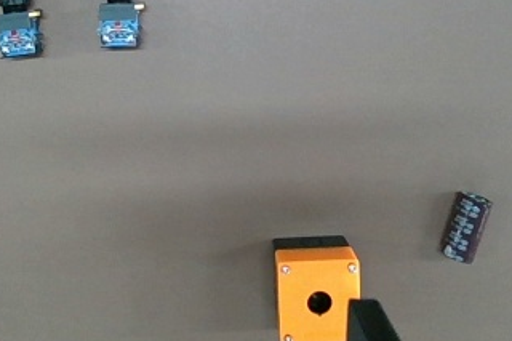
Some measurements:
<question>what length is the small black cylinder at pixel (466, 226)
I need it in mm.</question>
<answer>67 millimetres.</answer>
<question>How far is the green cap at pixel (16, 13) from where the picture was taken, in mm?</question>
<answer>559 millimetres.</answer>
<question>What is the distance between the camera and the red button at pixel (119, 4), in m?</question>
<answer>0.556 metres.</answer>
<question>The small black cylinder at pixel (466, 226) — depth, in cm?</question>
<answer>57.7 centimetres.</answer>
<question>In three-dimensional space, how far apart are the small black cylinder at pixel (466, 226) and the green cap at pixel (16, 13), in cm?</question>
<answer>45.9 centimetres.</answer>
